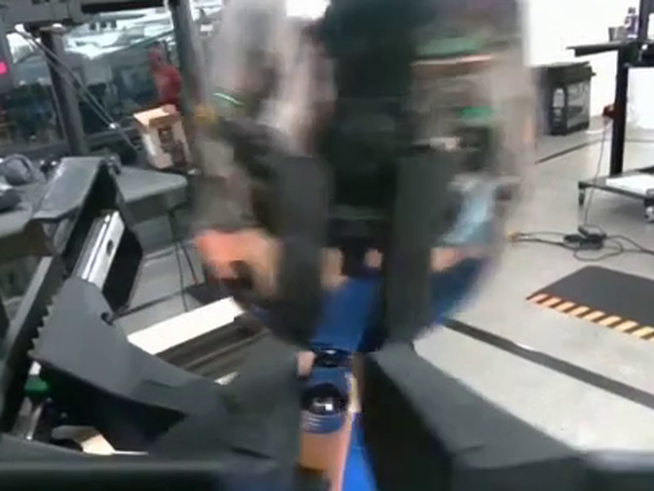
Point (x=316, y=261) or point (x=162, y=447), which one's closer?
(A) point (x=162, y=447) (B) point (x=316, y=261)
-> A
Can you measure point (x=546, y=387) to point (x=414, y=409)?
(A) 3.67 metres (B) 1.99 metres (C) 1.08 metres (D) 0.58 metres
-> B
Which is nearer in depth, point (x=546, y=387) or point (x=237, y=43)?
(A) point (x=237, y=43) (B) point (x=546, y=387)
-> A
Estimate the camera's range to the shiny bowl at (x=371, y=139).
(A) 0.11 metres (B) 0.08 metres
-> B
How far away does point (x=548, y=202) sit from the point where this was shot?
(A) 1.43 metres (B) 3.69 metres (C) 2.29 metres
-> B
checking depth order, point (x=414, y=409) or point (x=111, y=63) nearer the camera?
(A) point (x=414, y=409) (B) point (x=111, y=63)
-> A
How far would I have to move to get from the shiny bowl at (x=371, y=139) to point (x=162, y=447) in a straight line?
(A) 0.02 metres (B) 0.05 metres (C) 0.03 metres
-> B
